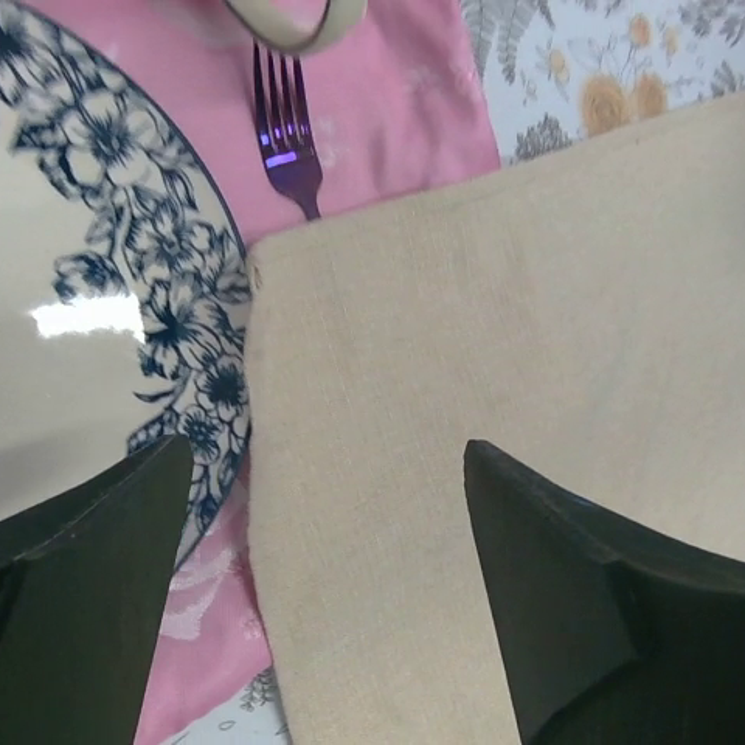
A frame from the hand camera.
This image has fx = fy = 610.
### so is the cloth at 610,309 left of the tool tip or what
nope

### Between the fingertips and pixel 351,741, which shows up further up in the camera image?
the fingertips

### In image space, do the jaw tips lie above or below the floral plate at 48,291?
below

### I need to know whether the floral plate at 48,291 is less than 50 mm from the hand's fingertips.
nope

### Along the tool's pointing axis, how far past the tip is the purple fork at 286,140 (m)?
0.144 m

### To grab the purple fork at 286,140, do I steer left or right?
left

